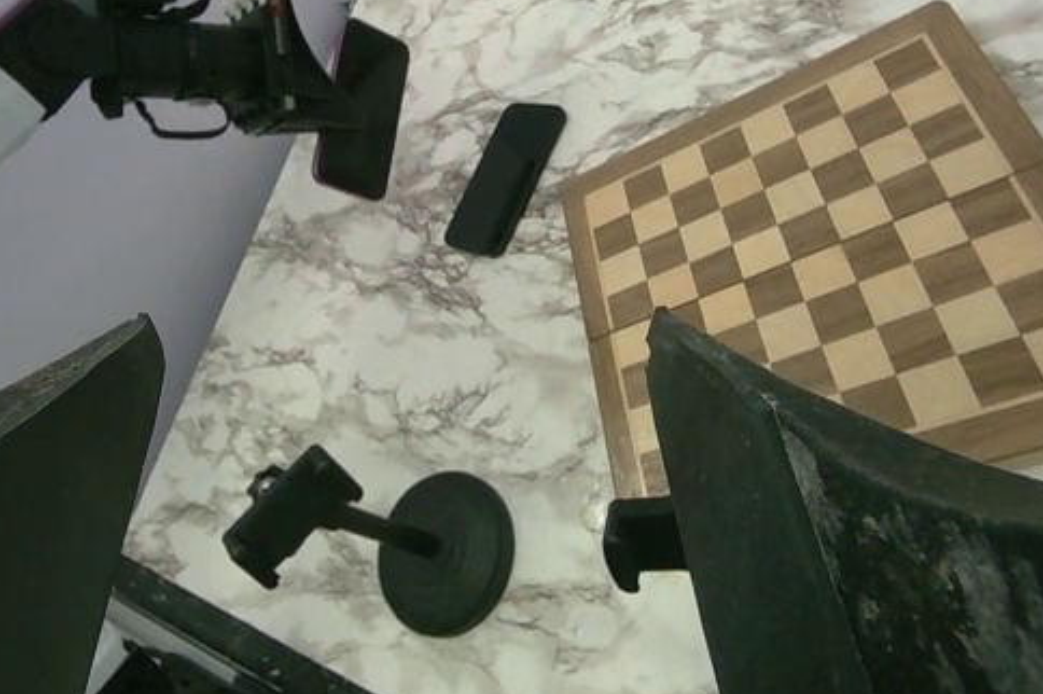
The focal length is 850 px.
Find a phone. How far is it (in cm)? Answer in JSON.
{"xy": [513, 158], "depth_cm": 74.7}
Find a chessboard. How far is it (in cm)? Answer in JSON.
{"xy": [869, 223], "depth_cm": 49.9}
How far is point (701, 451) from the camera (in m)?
0.12
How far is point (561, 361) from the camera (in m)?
0.62
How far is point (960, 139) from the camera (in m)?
0.49
